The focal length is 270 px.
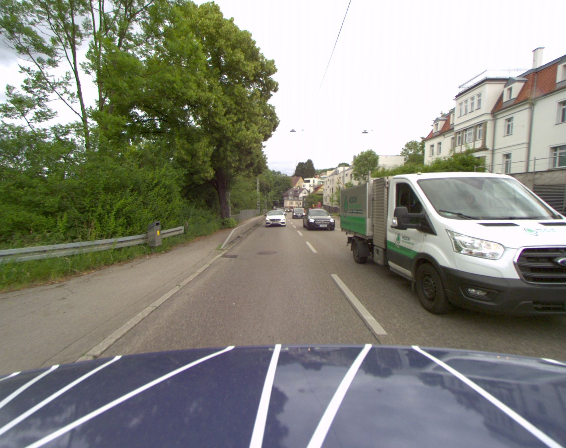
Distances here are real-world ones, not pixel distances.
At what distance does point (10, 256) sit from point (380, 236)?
26.5 feet

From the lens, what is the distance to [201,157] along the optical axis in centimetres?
1307

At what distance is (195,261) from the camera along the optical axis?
28.6 feet

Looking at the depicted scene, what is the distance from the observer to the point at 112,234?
8026 mm

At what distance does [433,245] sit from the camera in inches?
171

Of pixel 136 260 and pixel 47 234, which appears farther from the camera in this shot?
pixel 136 260

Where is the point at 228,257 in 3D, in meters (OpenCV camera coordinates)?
(-1.90, 1.16, 9.47)

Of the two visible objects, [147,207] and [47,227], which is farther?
[147,207]

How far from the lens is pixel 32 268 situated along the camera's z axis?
6.04 meters

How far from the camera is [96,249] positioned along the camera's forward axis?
24.3 feet

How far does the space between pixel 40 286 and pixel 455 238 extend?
27.4ft

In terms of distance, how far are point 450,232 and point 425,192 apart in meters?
1.36

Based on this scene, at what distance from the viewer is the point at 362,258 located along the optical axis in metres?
6.86

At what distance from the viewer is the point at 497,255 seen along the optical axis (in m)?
4.31

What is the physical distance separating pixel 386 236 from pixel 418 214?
1713mm

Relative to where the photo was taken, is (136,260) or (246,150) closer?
(136,260)

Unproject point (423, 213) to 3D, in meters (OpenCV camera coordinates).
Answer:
(3.31, -0.26, 6.29)

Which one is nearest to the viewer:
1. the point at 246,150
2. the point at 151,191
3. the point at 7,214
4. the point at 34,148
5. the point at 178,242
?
the point at 7,214

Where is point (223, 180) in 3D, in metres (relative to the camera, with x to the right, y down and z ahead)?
(-4.47, -3.30, 19.96)

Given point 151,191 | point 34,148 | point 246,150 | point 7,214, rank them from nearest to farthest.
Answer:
point 7,214 < point 34,148 < point 151,191 < point 246,150

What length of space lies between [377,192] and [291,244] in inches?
280

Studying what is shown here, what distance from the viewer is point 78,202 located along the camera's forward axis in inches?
291

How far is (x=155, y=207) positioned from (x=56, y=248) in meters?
3.62
